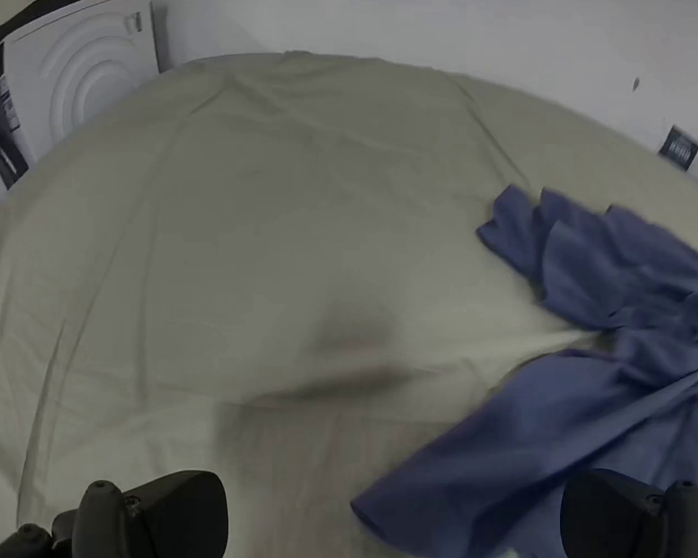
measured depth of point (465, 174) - 26.1 cm
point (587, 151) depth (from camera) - 37.9 cm
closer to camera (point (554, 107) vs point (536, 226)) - Point (536, 226)
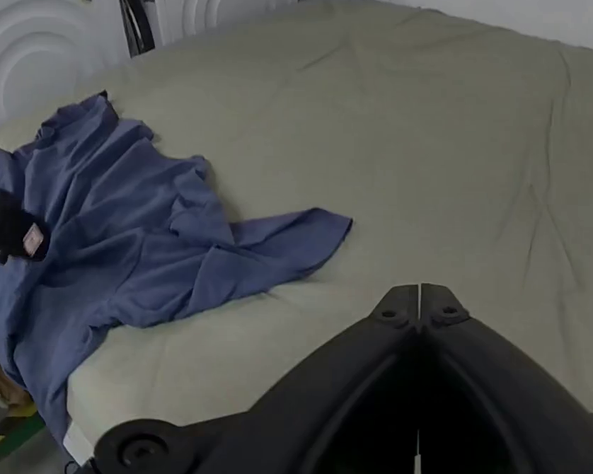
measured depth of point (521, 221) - 35.6 cm
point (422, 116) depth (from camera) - 51.2 cm
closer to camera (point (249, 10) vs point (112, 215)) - Point (112, 215)
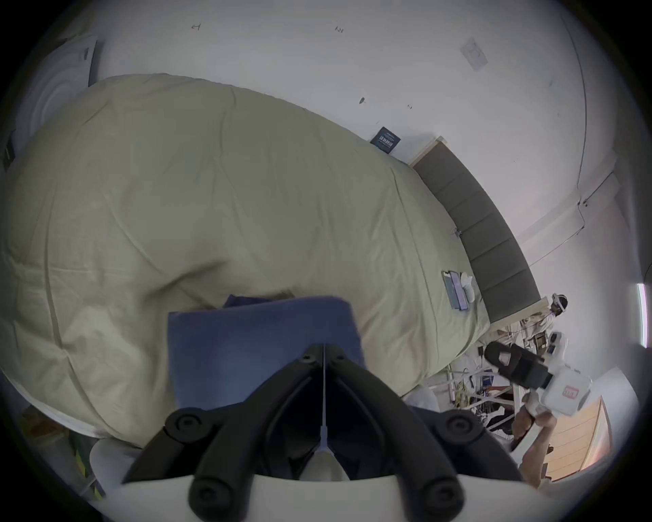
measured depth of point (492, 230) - 72.0 cm
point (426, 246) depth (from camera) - 61.9 cm
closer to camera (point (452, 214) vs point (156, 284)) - Point (156, 284)
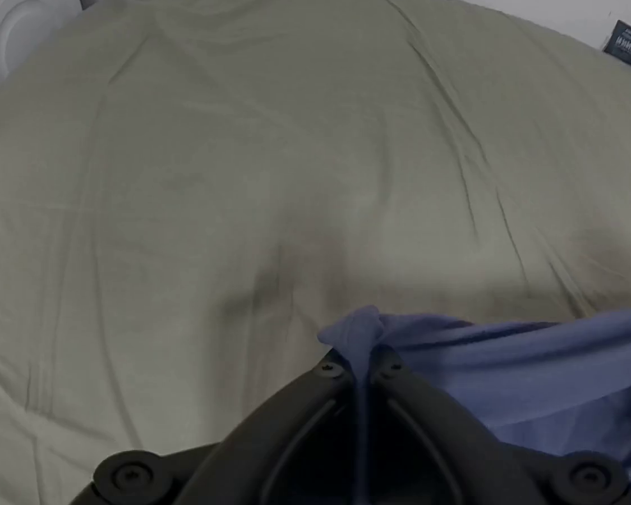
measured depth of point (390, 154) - 28.0 cm
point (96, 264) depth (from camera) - 22.4 cm
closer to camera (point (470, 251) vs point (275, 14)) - Point (470, 251)
